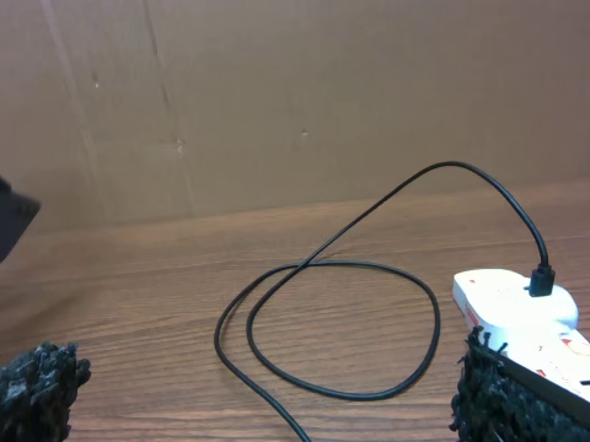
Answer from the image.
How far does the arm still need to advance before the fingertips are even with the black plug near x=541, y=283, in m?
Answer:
0.167 m.
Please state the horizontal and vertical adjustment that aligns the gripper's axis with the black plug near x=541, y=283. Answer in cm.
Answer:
Go 19.0 cm right and 8.7 cm down.
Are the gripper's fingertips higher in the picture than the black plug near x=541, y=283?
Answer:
No.
